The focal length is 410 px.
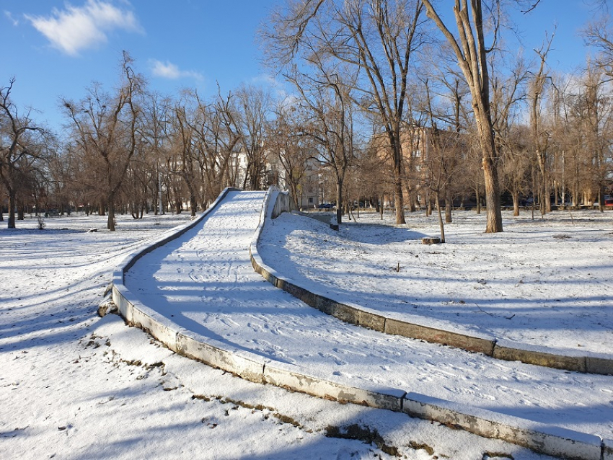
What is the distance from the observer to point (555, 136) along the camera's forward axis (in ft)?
111

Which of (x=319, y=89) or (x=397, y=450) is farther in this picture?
(x=319, y=89)

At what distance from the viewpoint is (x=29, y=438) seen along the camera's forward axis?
3.36 metres

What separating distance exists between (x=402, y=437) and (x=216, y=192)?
1812 inches

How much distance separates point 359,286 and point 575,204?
154ft

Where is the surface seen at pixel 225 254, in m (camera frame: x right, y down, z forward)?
(-2.12, 0.65, 10.80)

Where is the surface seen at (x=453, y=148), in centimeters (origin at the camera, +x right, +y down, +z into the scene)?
(595, -332, 1677)

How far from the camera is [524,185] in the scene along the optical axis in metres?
40.6

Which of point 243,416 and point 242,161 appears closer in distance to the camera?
point 243,416

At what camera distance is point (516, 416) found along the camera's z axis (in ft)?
10.5

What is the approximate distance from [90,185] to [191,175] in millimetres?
11274

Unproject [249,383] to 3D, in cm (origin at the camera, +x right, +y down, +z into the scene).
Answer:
(-53, 146, 391)

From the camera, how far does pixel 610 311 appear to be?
6418 millimetres

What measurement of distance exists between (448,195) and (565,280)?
997cm

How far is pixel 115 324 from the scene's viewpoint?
584cm

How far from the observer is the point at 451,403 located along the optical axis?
3193 millimetres

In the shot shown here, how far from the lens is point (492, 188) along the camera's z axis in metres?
15.9

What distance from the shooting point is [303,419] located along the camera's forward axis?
10.8ft

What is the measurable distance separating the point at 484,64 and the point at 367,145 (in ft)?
68.2

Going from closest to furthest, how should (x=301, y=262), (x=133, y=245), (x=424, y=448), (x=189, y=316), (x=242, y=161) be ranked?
(x=424, y=448) → (x=189, y=316) → (x=301, y=262) → (x=133, y=245) → (x=242, y=161)

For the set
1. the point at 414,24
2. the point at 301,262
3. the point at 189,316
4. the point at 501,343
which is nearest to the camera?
the point at 501,343

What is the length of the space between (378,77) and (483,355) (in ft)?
73.6

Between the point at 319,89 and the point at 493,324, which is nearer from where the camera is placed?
the point at 493,324
